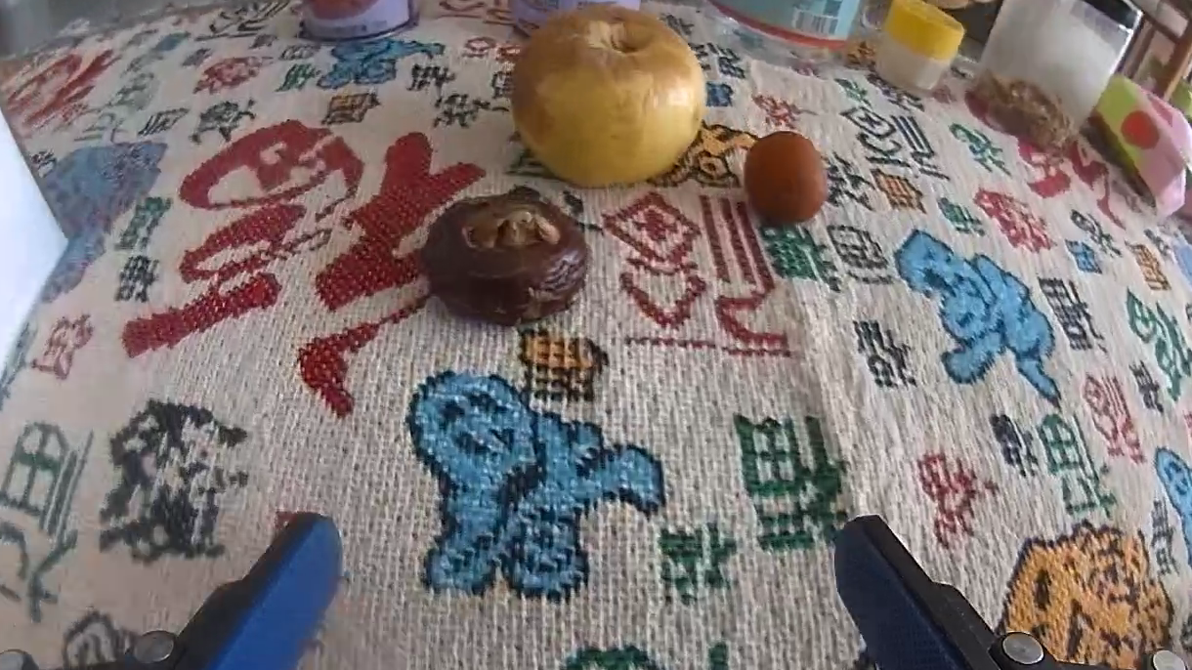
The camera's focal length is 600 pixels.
Edge to edge, the dark wrinkled dried fruit at x=507, y=261 spans 0.044 m.
The small brown round fruit at x=786, y=176 sits 0.182 m from the camera.
Looking at the yellow-lidded pot at x=922, y=44 and the yellow apple at x=610, y=98, the one further back is the yellow-lidded pot.
Seen from the camera, the dark wrinkled dried fruit at x=507, y=261 lies at a depth of 0.152 m.
